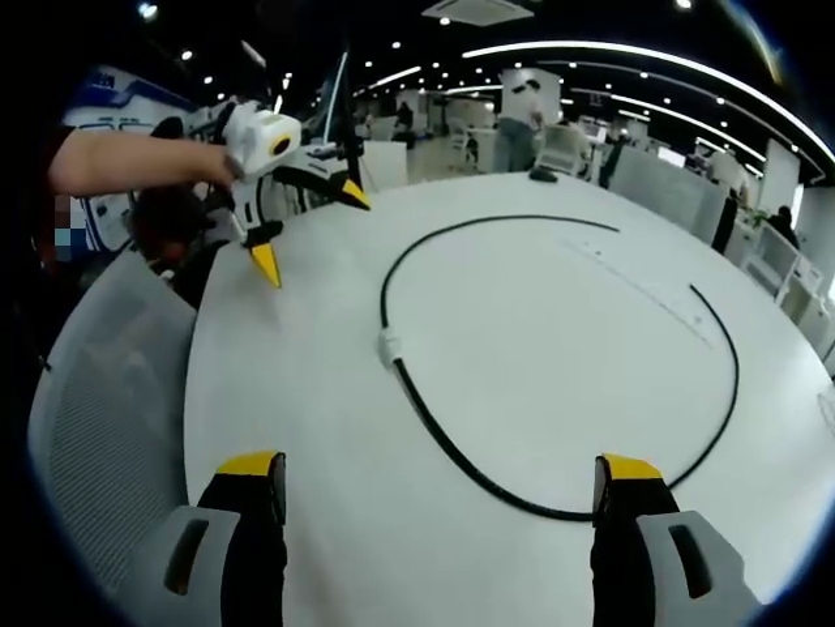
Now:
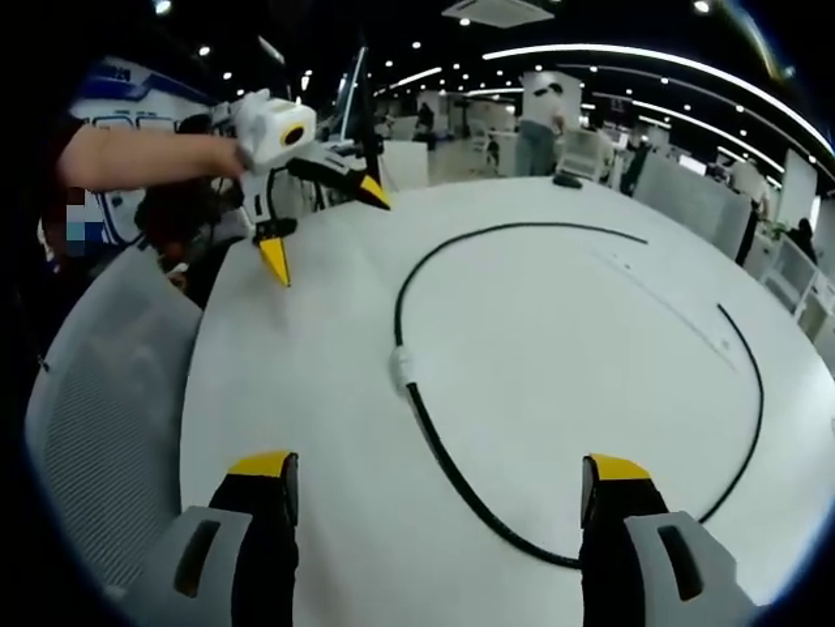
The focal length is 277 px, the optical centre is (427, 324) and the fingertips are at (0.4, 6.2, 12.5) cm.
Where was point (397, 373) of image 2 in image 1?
[384, 351]
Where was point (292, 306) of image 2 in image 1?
[283, 305]
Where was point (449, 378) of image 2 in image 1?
[435, 360]
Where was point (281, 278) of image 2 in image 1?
[272, 280]
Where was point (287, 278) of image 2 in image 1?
[278, 280]
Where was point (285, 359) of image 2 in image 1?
[277, 357]
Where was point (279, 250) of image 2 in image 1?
[270, 254]
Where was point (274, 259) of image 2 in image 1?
[265, 263]
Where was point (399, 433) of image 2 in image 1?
[390, 408]
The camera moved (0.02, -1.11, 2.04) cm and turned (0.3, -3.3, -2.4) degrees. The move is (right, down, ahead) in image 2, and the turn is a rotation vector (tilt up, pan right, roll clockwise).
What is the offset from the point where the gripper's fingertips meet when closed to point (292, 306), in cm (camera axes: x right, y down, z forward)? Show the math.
In image 1: (283, 305)
Lens distortion: too large to triangulate
Depth: about 30.1 cm
Right of the camera: about -16.0 cm
Down from the camera: about -2.1 cm
Offset = (right, down, depth) - fingertips = (-16.0, -2.1, 30.1) - (0.4, 6.2, 12.5) = (-16.4, -8.3, 17.6) cm
Between the fingers? no
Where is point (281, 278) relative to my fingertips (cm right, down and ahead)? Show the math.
In image 1: (272, 280)
Lens distortion: too large to triangulate
Depth: about 22.4 cm
Right of the camera: about -13.3 cm
Down from the camera: about -4.1 cm
Offset = (right, down, depth) - fingertips = (-13.3, -4.1, 22.4) - (0.4, 6.2, 12.5) = (-13.7, -10.3, 9.9) cm
Between the fingers? no
